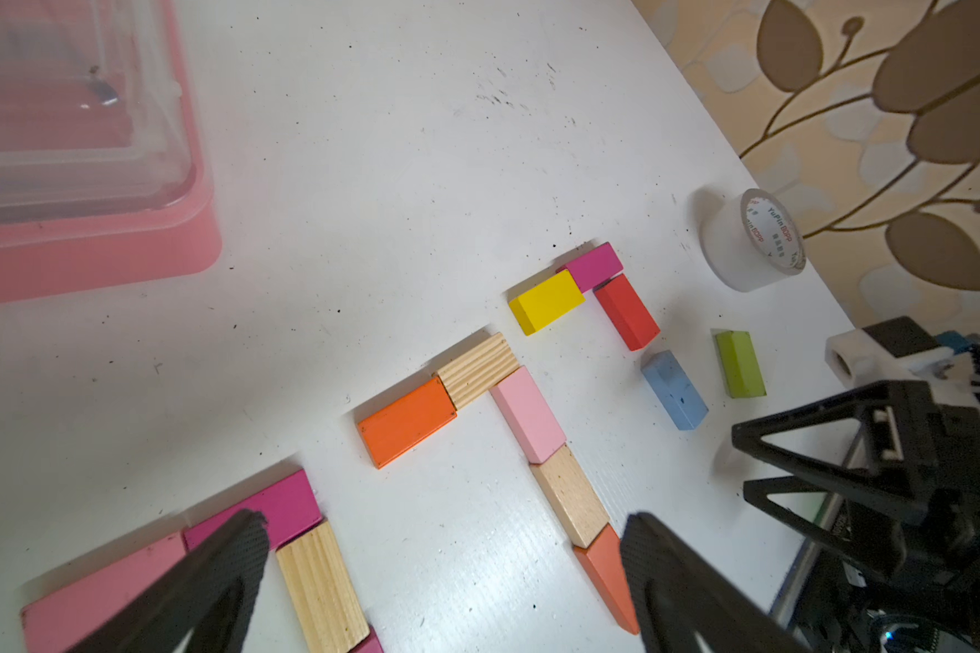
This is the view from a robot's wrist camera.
How far should the end effector advance along its axis to be level with the blue block seen at 668,379? Reply in plain English.
=> Roughly 20.3 centimeters ahead of the tips.
Measured only along the gripper's pointing direction, how far away from the fingertips is the pink block seen at 520,400? Reply in plain English.
=> 15.0 centimeters in the pointing direction.
Are my finger tips less than 9.4 centimeters off from the wood block seen at 332,619? (yes/no)
=> No.
From the tips of the fingers, how far forward along the approach axis is the yellow block seen at 553,296? Reply in plain English.
=> Roughly 21.6 centimeters.
how far left or right do the fingers have to go to be in line with the pink block seen at 520,400
Reply in plain English.
=> 5.3 centimeters right, roughly.
Would the tool's pointing direction hit within 4 centimeters of the yellow block seen at 553,296? (yes/no)
=> No.
Which way to the blue block seen at 668,379 from the tool tip, left or right? Reply in plain English.
=> right
